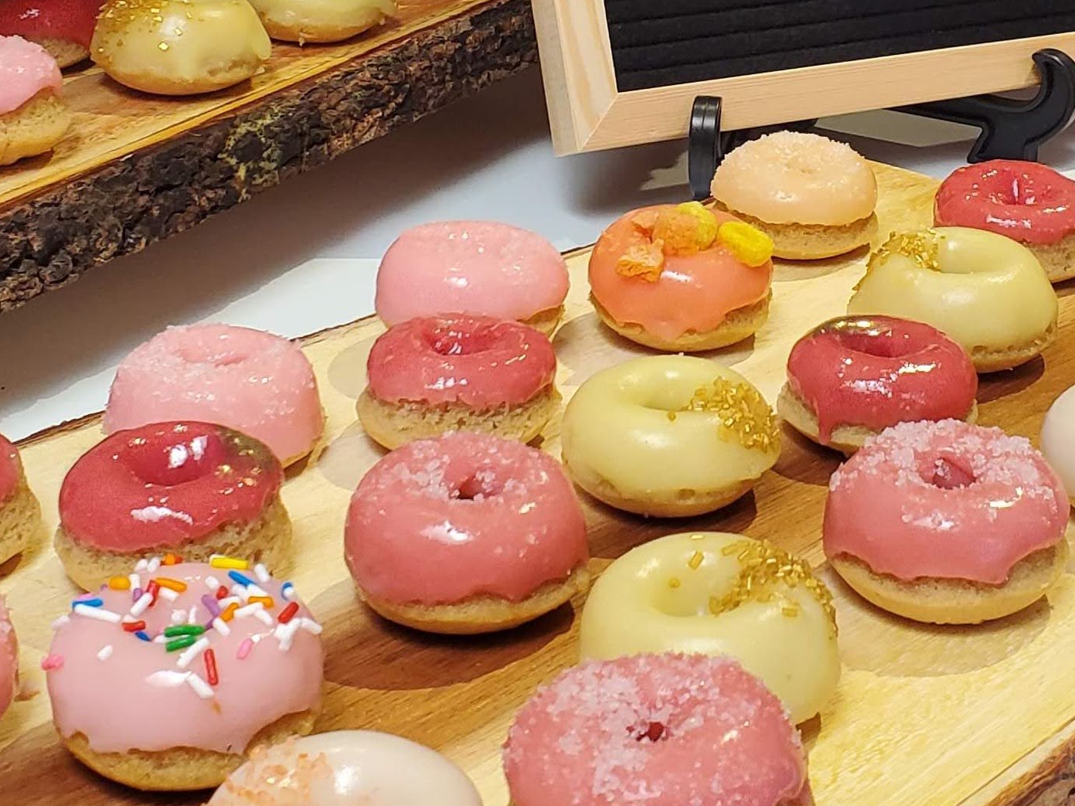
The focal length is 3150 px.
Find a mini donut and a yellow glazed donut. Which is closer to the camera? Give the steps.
Mini donut: pixel (656, 790), depth ≈ 72.3 cm
Yellow glazed donut: pixel (719, 612), depth ≈ 80.2 cm
Depths: 72.3 < 80.2
Closer: mini donut
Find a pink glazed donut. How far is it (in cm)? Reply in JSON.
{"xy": [947, 522], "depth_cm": 83.0}
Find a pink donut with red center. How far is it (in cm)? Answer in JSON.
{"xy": [466, 533], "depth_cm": 82.2}
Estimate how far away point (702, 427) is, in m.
0.881
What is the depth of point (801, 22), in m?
1.134
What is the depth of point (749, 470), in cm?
88.8
